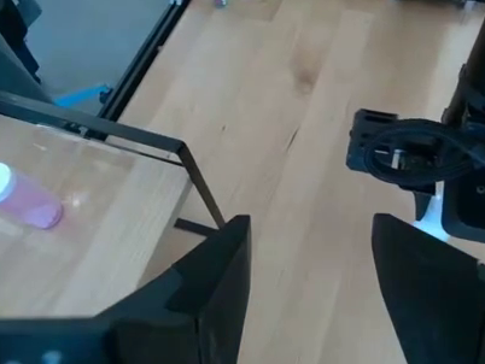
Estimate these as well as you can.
1. Check whether the pink bottle seen at (0, 188) sits less than 44 cm away from the jaw tips. Answer yes or no.
yes
